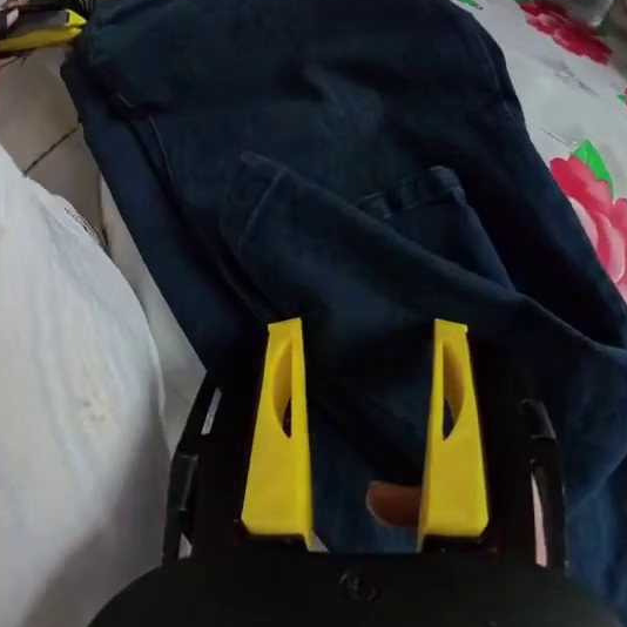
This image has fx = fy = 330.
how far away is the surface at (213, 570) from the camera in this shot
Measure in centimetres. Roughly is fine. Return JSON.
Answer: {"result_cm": 5}
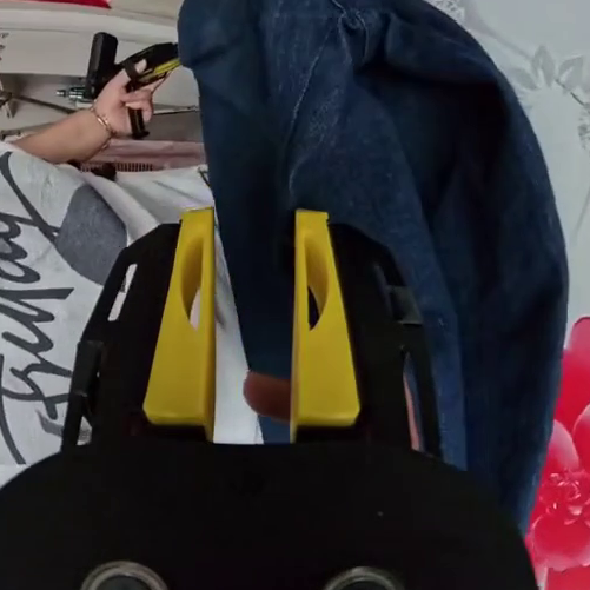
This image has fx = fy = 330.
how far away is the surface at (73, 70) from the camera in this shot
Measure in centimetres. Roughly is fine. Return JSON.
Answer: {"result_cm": 105}
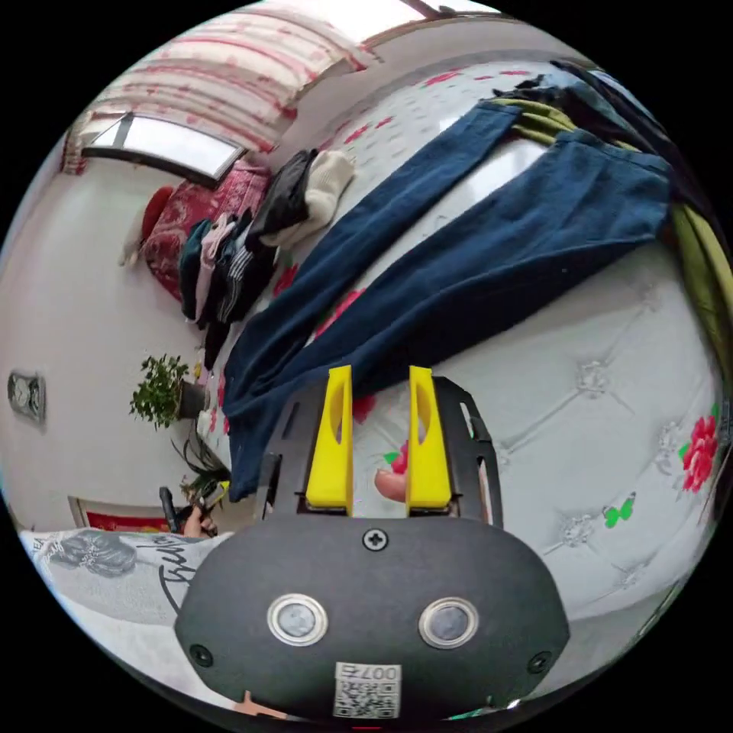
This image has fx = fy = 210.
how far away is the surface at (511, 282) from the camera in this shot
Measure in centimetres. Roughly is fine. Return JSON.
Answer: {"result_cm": 15}
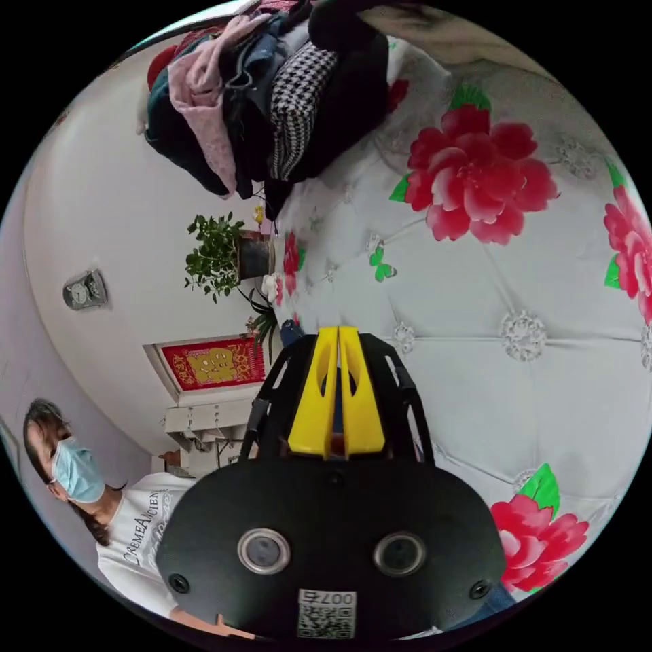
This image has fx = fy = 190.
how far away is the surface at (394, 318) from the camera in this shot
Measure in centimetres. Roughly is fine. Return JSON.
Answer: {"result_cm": 19}
